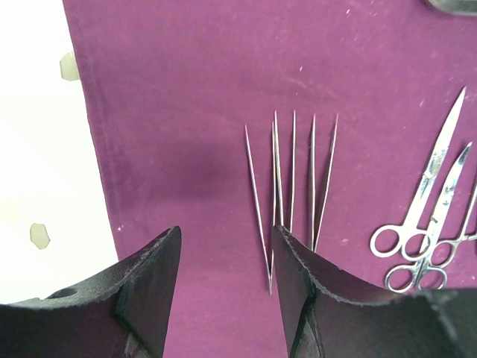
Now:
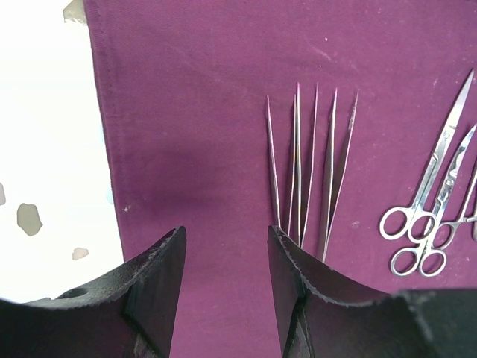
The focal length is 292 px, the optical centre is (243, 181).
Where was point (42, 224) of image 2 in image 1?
[50, 240]
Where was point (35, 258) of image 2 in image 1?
[46, 269]
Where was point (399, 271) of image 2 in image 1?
[396, 288]
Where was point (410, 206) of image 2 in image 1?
[402, 224]
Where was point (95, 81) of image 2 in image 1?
[88, 119]
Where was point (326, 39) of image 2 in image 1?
[300, 68]
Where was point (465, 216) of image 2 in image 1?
[466, 234]
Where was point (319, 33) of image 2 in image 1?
[293, 64]
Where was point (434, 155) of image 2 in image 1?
[425, 174]
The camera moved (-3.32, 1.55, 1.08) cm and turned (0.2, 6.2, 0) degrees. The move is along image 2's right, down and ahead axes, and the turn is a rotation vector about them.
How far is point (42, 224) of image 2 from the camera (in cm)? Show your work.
In image 1: (50, 240)
Lens distortion: small
Corrected for the turn = (50, 240) rotated by (-0.2, -6.2, 0) degrees = (1, 246)
Shift in x = 1 − 42 = -41 px
Pixels from centre = 1 − 243 = -242 px
Depth = (focal length × move right − pixels from centre × move ahead) ÷ shift = (292 × (-3.32) − (-242) × 1.08) ÷ (-41) = (-969.44 − (-261.36)) ÷ (-41) = -708.08 ÷ (-41) = 17.3 cm
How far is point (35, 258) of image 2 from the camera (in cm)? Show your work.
In image 1: (46, 269)
Lens distortion: small
Corrected for the turn = (46, 269) rotated by (-0.2, -6.2, 0) degrees = (-4, 278)
Shift in x = -4 − 35 = -39 px
Pixels from centre = -4 − 243 = -247 px
Depth = (focal length × move right − pixels from centre × move ahead) ÷ shift = (292 × (-3.32) − (-247) × 1.08) ÷ (-39) = (-969.44 − (-266.76)) ÷ (-39) = -702.68 ÷ (-39) = 18.0 cm
